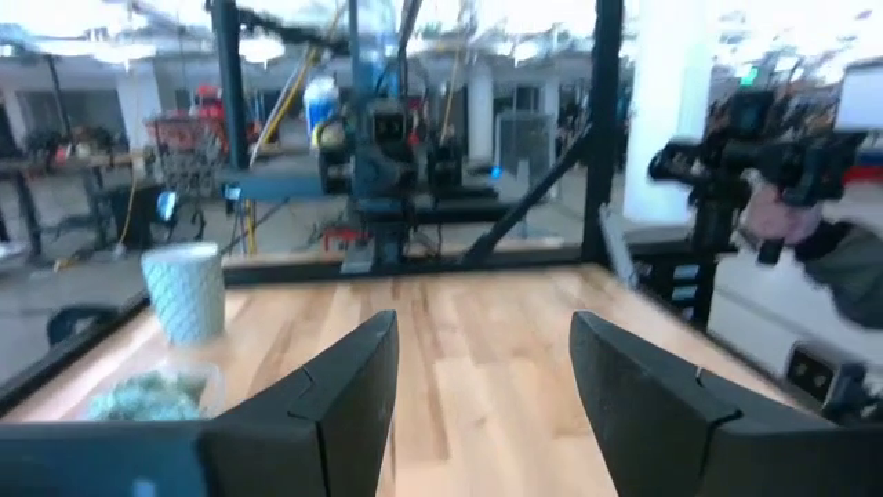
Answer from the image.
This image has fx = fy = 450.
Question: From the wrist camera view, how far is the white patterned cup from the fingertips? Give it in m. Answer in JSON.
Answer: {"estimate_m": 0.423}

